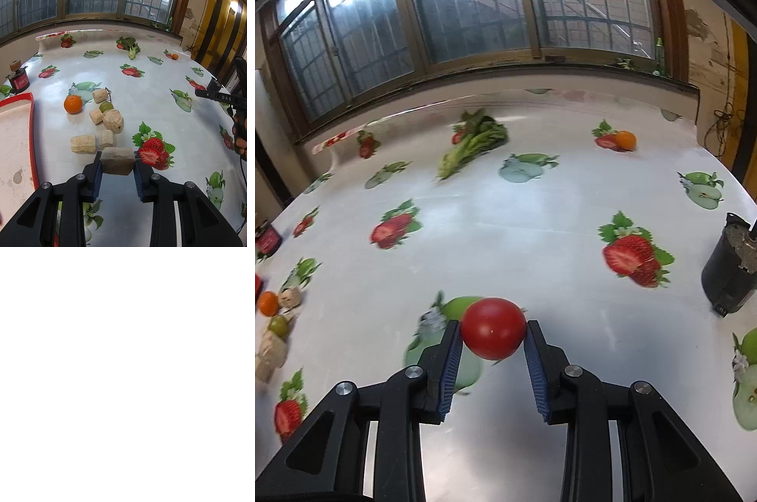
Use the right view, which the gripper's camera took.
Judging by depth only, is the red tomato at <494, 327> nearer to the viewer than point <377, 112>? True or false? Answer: True.
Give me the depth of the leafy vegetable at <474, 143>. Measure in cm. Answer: 35.7 centimetres.
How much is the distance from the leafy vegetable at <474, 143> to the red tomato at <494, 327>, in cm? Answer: 33.2 centimetres.
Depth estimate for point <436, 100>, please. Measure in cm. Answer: 105.6 centimetres.
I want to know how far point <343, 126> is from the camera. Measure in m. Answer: 1.218 metres.
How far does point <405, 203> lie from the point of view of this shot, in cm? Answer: 30.6 centimetres.
